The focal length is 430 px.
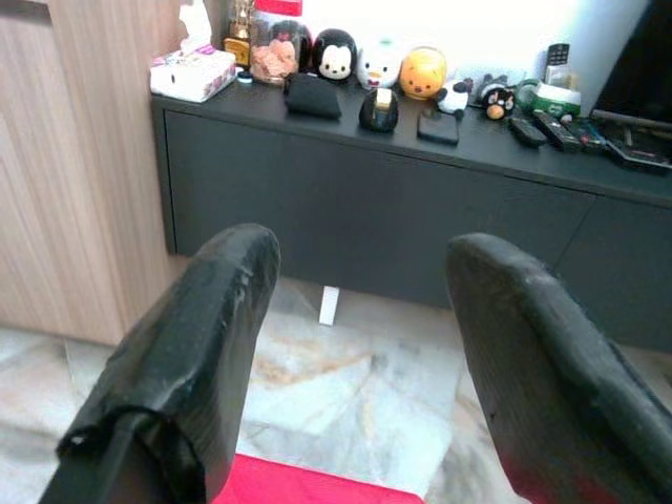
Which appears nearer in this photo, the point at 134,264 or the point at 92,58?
the point at 92,58

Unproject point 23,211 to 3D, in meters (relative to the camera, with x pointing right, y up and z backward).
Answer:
(-0.510, 0.053, -0.694)

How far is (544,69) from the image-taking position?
39.72 inches

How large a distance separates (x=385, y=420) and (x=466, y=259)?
0.93 metres

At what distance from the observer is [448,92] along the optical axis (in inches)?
35.27

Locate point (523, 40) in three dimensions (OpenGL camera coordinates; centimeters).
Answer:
(44.3, 47.6, -98.2)

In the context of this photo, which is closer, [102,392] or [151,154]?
[102,392]

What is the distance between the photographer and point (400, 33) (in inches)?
39.51

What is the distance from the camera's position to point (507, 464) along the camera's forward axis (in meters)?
0.07

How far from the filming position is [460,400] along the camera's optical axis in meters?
1.00

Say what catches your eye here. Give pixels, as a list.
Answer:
- black TV bench (369, 198)

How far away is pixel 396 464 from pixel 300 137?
678mm

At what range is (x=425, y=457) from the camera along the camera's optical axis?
2.892 ft

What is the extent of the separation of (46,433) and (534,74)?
1.31 m

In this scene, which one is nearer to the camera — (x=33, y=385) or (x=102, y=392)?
(x=102, y=392)

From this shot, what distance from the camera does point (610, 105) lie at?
905 mm

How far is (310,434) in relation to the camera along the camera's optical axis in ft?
2.90

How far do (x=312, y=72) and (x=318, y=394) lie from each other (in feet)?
2.43
